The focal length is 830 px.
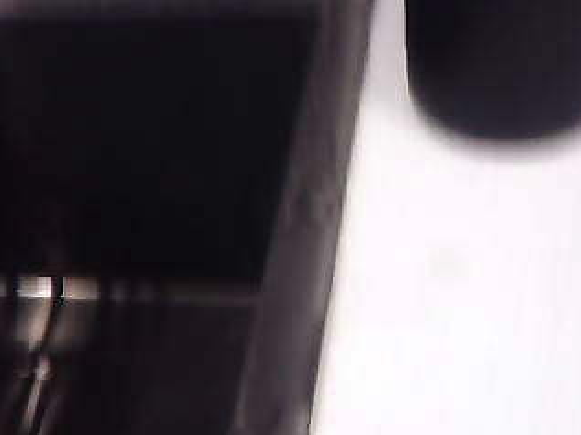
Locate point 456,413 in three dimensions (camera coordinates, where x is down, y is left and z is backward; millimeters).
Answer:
(59, -50, -247)

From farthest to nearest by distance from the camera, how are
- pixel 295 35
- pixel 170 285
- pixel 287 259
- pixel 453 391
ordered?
1. pixel 170 285
2. pixel 295 35
3. pixel 287 259
4. pixel 453 391

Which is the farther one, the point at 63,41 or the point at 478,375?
the point at 63,41

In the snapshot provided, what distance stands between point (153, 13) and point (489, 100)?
193 mm

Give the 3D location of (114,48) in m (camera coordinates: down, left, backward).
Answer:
(-0.087, 0.090, -0.442)

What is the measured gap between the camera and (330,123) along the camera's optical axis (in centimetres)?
34.8

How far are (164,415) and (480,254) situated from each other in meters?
0.271

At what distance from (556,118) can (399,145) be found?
0.201ft

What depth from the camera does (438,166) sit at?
328 mm

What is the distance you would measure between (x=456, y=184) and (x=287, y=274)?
78 mm

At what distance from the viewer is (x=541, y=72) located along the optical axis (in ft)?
0.975

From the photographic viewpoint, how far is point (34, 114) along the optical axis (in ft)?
1.573

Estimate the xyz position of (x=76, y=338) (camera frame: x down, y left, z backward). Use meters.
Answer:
(0.079, 0.139, -0.545)

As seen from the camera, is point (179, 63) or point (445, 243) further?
point (179, 63)

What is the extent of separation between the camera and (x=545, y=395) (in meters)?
0.248

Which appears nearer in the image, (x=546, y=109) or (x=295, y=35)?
(x=546, y=109)

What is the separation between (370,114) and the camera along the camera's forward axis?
35.6 cm

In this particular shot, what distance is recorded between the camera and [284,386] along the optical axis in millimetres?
257

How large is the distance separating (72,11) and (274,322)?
0.779 ft

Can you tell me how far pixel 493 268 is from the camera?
0.286 metres

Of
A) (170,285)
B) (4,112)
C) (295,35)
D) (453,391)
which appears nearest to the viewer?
(453,391)

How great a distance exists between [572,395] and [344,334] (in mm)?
74

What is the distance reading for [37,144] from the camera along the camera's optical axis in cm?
49.4
